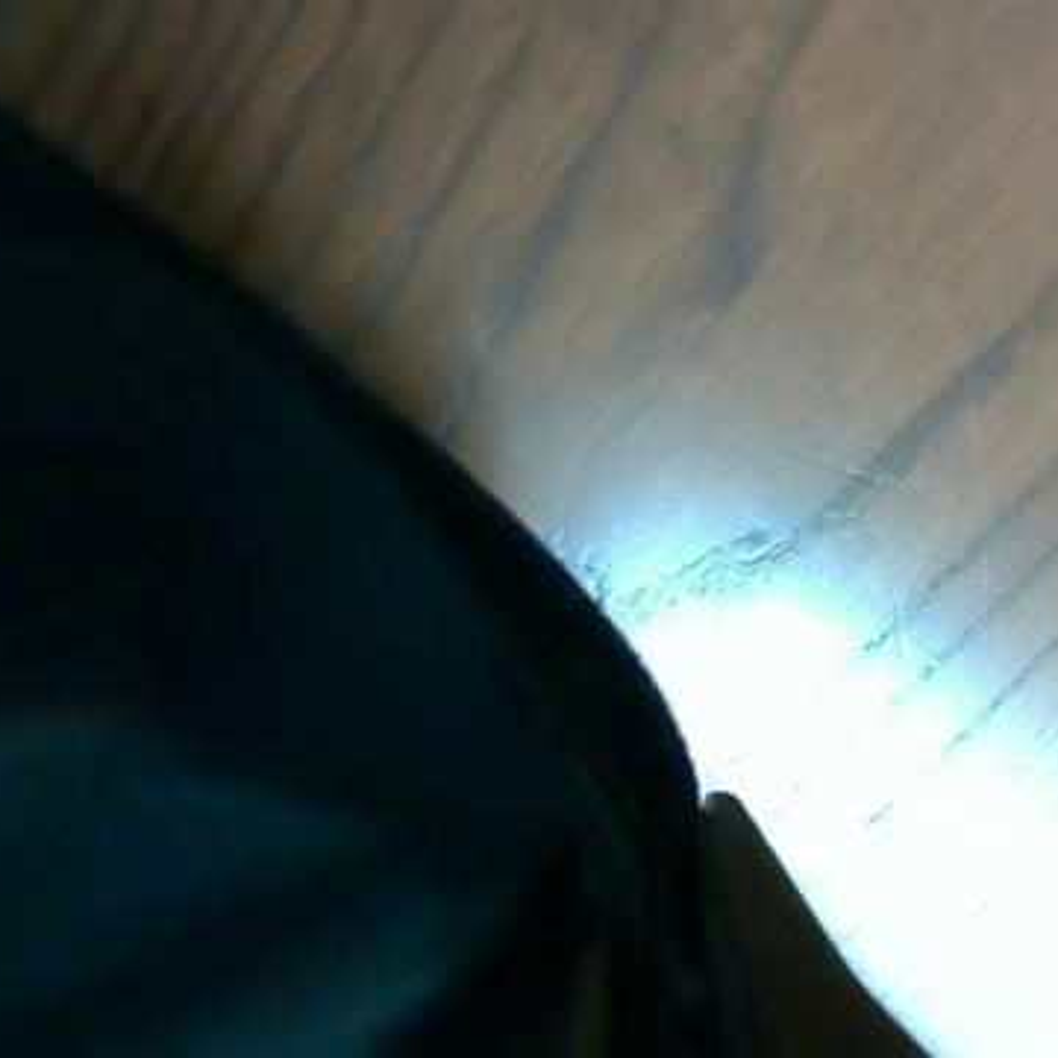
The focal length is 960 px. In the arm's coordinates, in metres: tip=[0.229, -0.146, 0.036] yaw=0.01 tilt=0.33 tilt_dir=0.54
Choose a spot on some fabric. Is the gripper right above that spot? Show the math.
Fabric: at (72, 648)
Spot straight below the gripper: (554, 676)
Offset right in the image: about -0.062 m
Offset up in the image: about 0.012 m
Image right, in the arm's axes = (cos(yaw), sin(yaw)) = (cos(0.01), sin(0.01)) = (1.000, 0.010)
Image up, in the arm's axes = (-sin(yaw), cos(yaw)) = (-0.010, 1.000)
Move = offset right * image right + offset up * image up = -0.062 * (1.000, 0.010) + 0.012 * (-0.010, 1.000) = (-0.062, 0.011) m
New position = tip + move = (0.229, -0.146) + (-0.062, 0.011) = (0.167, -0.135) m
Distance to move = sqrt((-0.062)^2 + 0.011^2) = 0.063 m
Lined up (within 0.02 m)? 0.063 >= 0.02, so no
